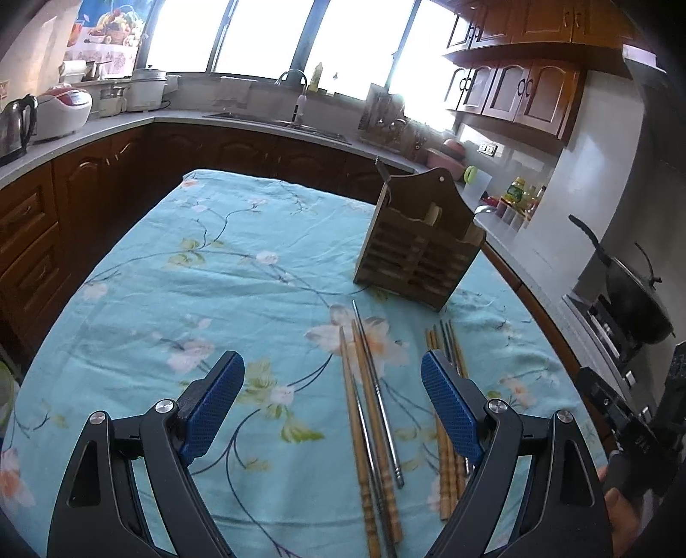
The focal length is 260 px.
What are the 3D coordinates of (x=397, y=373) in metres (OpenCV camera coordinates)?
(0.070, 0.096, 0.259)

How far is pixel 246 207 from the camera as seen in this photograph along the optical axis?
453 millimetres

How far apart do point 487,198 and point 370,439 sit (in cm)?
149.9

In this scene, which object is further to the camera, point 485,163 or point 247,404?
point 485,163

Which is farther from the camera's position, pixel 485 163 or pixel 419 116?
pixel 419 116

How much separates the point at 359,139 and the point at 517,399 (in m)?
1.709

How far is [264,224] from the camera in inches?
16.59

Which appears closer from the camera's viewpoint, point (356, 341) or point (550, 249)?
point (356, 341)

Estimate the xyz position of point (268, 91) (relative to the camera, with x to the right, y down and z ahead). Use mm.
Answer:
(-410, -1257, 1388)

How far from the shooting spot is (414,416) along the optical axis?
220 millimetres

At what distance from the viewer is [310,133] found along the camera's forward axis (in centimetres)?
123.7

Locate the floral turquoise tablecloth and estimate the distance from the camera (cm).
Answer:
[215, 266], 30.5 cm

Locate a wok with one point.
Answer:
(639, 296)

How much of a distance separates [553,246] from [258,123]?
4.693ft

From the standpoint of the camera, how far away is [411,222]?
0.306 m

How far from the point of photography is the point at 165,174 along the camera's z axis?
1.149m

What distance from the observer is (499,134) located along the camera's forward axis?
1244 millimetres

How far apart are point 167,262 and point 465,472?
1.308ft

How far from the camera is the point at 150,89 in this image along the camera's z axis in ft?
3.325

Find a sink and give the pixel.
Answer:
(279, 118)

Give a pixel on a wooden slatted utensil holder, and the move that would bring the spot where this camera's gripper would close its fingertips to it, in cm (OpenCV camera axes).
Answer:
(422,245), offset (11.8, -8.1, 18.8)
